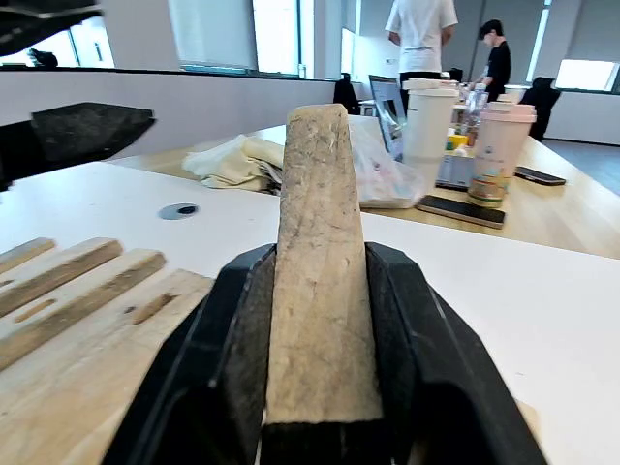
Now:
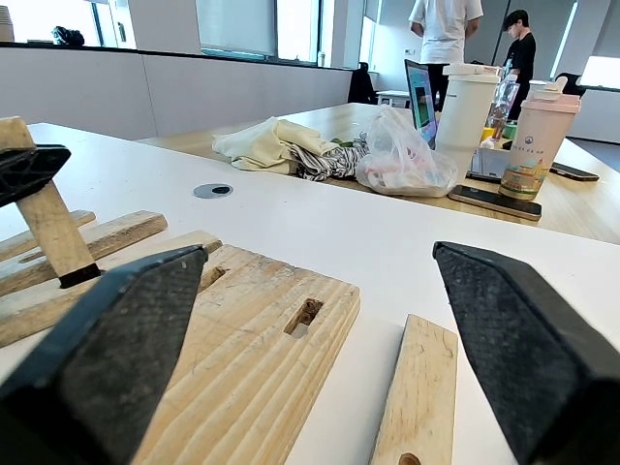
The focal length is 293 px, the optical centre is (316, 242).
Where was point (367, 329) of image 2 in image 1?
hidden
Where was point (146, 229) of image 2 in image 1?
[101, 255]
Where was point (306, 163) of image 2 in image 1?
[276, 179]
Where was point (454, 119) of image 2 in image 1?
[417, 132]
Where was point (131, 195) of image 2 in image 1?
[94, 219]
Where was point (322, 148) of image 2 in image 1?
hidden
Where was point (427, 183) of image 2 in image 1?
[393, 195]
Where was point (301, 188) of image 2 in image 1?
[269, 204]
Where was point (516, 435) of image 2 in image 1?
on the gripper
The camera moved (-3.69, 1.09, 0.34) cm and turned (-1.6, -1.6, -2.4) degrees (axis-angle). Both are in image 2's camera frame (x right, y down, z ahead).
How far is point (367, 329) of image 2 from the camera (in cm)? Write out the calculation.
In image 1: hidden, so can't triangulate
Depth ≈ 22.6 cm
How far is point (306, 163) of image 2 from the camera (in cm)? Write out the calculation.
In image 1: (276, 179)
Lens distortion: small
Corrected for the turn = (276, 179) rotated by (1.6, 1.6, 2.4) degrees = (287, 169)
Parallax in x = 287 − 306 = -19 px
Pixels from centre = 287 − 316 = -29 px
Depth = (focal length × move right − pixels from centre × move ahead) / parallax = (293 × (-3.69) − (-29) × 0.34) / (-19) = (-1081.17 − (-9.86)) / (-19) = -1071.31 / (-19) = 56.4 cm
